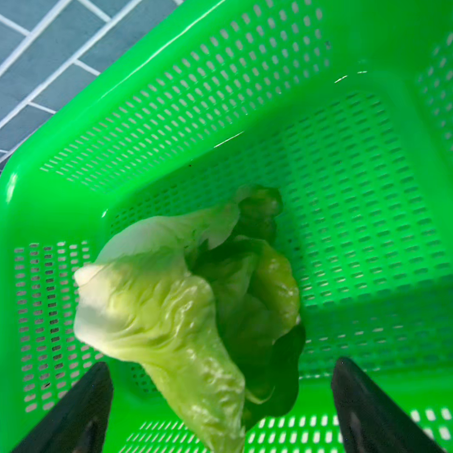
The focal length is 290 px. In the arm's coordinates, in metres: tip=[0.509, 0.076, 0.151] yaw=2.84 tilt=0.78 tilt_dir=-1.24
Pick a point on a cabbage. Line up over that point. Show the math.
Cabbage: pixel (156, 309)
Spot straight below the gripper: (294, 317)
Offset right in the picture: about -0.053 m
Offset up in the picture: about 0.009 m
Picture right, in the arm's axes = (cos(yaw), sin(yaw)) = (cos(2.84), sin(2.84)) = (-0.955, 0.297)
Picture up, in the arm's axes = (-sin(yaw), cos(yaw)) = (-0.297, -0.955)
Move = offset right * picture right + offset up * picture up = -0.053 * (-0.955, 0.297) + 0.009 * (-0.297, -0.955) = (0.048, -0.024) m
New position = tip + move = (0.509, 0.076) + (0.048, -0.024) = (0.557, 0.052) m
Distance to move = sqrt(0.048^2 + (-0.024)^2) = 0.054 m
Lined up already (within 0.02 m)? 0.054 >= 0.02, so no
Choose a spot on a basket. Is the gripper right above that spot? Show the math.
Basket: pixel (376, 10)
Spot straight below the gripper: (294, 317)
Offset right in the picture: about 0.055 m
Offset up in the picture: about 0.170 m
Picture right, in the arm's axes = (cos(yaw), sin(yaw)) = (cos(2.84), sin(2.84)) = (-0.955, 0.297)
Picture up, in the arm's axes = (-sin(yaw), cos(yaw)) = (-0.297, -0.955)
Move = offset right * picture right + offset up * picture up = 0.055 * (-0.955, 0.297) + 0.170 * (-0.297, -0.955) = (-0.103, -0.146) m
New position = tip + move = (0.509, 0.076) + (-0.103, -0.146) = (0.406, -0.070) m
Distance to move = sqrt((-0.103)^2 + (-0.146)^2) = 0.179 m
Lined up (within 0.02 m)? 0.179 >= 0.02, so no
